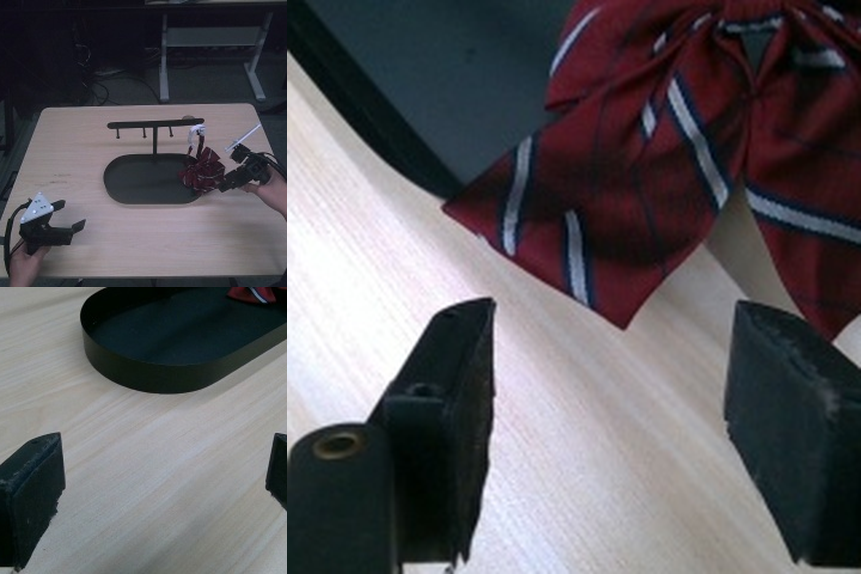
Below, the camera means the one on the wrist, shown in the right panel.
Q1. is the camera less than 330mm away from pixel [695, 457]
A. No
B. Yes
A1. B

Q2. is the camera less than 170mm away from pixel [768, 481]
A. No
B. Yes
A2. B

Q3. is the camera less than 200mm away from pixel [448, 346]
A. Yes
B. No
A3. A

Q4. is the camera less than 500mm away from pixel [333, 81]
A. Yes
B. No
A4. A

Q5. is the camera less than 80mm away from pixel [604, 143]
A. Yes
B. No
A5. B

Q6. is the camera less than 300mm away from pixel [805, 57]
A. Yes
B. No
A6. A

